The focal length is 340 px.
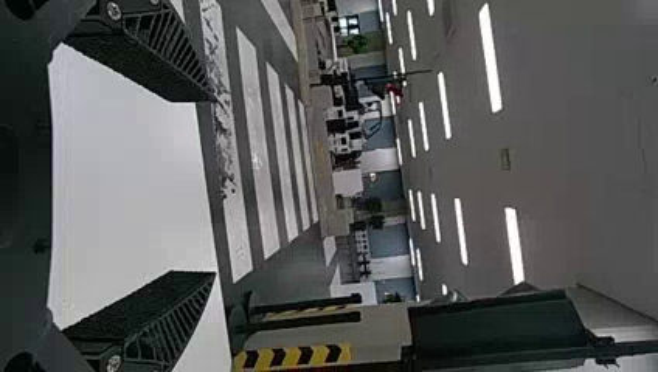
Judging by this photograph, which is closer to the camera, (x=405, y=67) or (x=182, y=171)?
(x=182, y=171)

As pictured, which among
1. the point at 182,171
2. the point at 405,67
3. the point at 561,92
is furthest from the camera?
the point at 405,67

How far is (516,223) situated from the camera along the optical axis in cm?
387.1

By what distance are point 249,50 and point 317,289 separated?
147.99 inches

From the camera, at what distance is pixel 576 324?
1.423 m

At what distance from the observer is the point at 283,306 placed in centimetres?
266.3

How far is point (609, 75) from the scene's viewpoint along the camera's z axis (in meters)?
2.196

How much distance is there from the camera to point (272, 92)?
4262 millimetres

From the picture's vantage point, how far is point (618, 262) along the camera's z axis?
7.561 feet

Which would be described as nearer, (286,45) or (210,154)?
(210,154)

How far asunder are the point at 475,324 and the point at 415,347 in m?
0.288

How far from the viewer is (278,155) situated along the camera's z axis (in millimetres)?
4157

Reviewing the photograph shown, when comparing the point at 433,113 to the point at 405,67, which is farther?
the point at 405,67

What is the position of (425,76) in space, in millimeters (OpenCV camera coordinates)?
(2129, -2513, 7816)

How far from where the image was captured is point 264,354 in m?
2.287

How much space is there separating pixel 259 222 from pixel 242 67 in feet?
4.940

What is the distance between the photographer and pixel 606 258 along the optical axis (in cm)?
242.9

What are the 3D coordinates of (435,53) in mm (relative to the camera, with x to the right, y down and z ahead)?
(2015, -2624, 6705)

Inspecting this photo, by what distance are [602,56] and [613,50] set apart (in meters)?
0.096

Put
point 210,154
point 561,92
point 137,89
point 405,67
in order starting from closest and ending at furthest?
point 137,89 < point 210,154 < point 561,92 < point 405,67

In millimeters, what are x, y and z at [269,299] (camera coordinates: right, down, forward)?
(-611, 1086, 3162)

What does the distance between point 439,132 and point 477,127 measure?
230.6 cm

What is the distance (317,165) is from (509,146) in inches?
154.57
